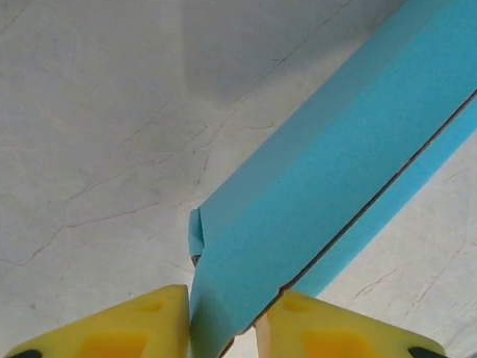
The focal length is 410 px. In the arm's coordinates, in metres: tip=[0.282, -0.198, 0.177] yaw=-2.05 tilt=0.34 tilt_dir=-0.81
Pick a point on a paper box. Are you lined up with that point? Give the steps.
Paper box: at (350, 141)
Going straight down, the gripper lands at: (223, 306)
Gap right in the picture: about 0.029 m
Gap up in the picture: about 0.037 m
Picture right, in the arm's axes = (cos(yaw), sin(yaw)) = (cos(-2.05), sin(-2.05)) = (-0.461, -0.887)
Picture up, in the arm's axes = (-sin(yaw), cos(yaw)) = (0.887, -0.461)
Move = gap right * picture right + gap up * picture up = 0.029 * (-0.461, -0.887) + 0.037 * (0.887, -0.461) = (0.019, -0.043) m
Target = tip + move = (0.282, -0.198) + (0.019, -0.043) = (0.301, -0.241) m
Length of the move = sqrt(0.019^2 + (-0.043)^2) = 0.047 m
Lined up (within 0.02 m)? 0.047 >= 0.02, so no
